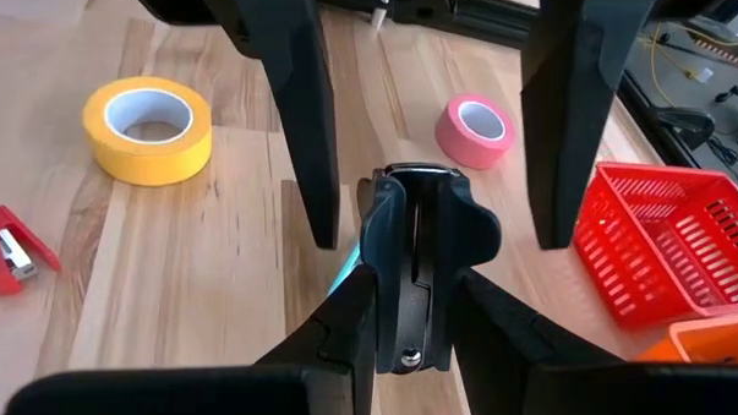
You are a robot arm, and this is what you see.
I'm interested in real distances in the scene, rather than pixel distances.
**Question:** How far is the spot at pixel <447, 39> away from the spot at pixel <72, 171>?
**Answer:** 35.8 centimeters.

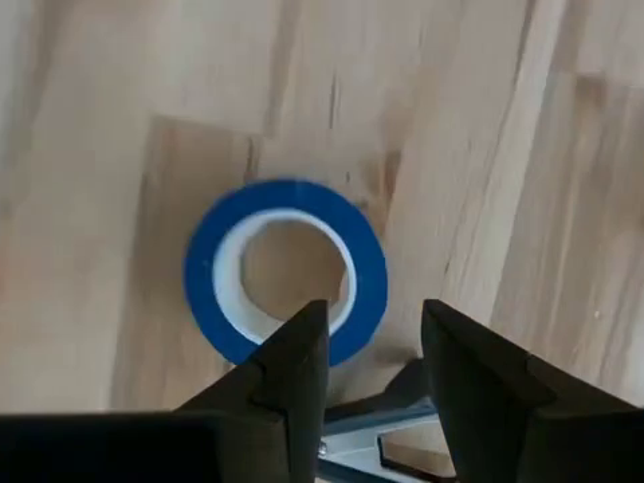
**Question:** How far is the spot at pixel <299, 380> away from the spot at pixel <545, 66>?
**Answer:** 13.8 centimeters.

